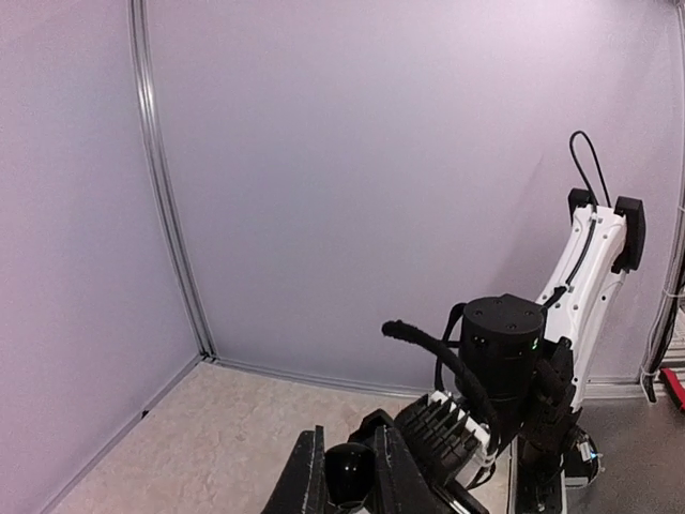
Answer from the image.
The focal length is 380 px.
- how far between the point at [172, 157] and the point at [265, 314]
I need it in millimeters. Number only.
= 403
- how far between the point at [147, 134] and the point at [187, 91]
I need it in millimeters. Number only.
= 139
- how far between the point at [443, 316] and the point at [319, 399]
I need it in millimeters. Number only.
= 290
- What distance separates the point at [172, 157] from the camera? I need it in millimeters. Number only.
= 747
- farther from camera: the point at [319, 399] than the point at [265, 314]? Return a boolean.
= False
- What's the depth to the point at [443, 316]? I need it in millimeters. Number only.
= 678
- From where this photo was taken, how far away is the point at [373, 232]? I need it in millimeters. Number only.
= 663
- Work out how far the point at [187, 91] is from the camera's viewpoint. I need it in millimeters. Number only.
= 674
